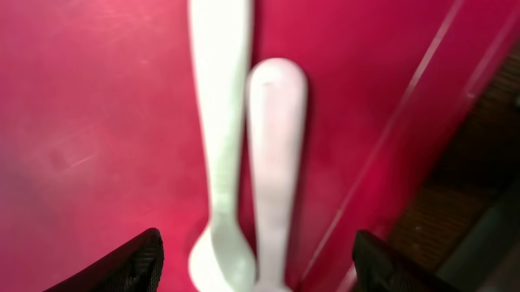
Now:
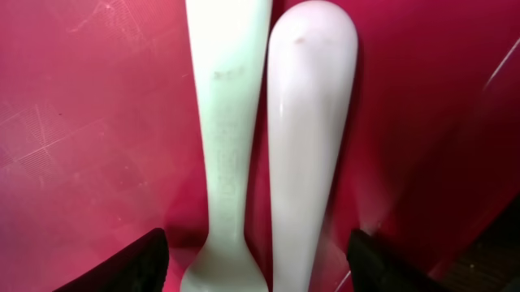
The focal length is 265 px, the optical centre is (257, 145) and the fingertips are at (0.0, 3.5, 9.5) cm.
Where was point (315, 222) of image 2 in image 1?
[286, 209]
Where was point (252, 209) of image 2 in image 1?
[242, 198]
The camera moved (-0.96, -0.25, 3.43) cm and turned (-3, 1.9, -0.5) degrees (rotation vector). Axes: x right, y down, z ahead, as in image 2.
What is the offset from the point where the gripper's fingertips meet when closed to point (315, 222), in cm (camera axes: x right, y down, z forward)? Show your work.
In image 1: (286, 209)
Lens distortion: small
Without the rotation = (286, 209) rotated by (3, -1.9, 0.5) degrees = (276, 195)
Parallax in x = 276 - 315 = -39 px
Pixels from centre = 276 - 257 = 19 px
Depth = (focal length * move right - pixels from centre * move ahead) / parallax = (265 * (-0.96) - 19 * 3.43) / (-39) = (-254.4 - 65.17) / (-39) = -319.57 / (-39) = 8.2 cm
Right of the camera = (x - centre x) * depth / focal length = (315 - 257) * 8.2 / 265 = 1.8 cm
Down from the camera = (y - centre y) * depth / focal length = (222 - 145) * 8.2 / 265 = 2.4 cm
From the fingertips = (right, down, depth) - fingertips = (1.8, 2.4, 8.2) - (0.0, 3.5, 9.5) = (1.8, -1.1, -1.3) cm
Between the fingers? maybe
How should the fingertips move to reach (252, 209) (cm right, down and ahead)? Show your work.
In image 1: (242, 198)
Lens distortion: small
Without the rotation = (242, 198) rotated by (3, -1.9, 0.5) degrees = (233, 184)
Parallax in y = 184 - 209 = -25 px
Pixels from centre = 184 - 145 = 39 px
Depth = (focal length * move down - pixels from centre * move ahead) / parallax = (265 * (-0.25) - 39 * 3.43) / (-25) = (-66.25 - 133.77) / (-25) = -200.02 / (-25) = 8.0 cm
Right of the camera = (x - centre x) * depth / focal length = (252 - 257) * 8.0 / 265 = -0.2 cm
Down from the camera = (y - centre y) * depth / focal length = (209 - 145) * 8.0 / 265 = 1.9 cm
From the fingertips = (right, down, depth) - fingertips = (-0.2, 1.9, 8.0) - (0.0, 3.5, 9.5) = (-0.2, -1.6, -1.5) cm
Between the fingers? no
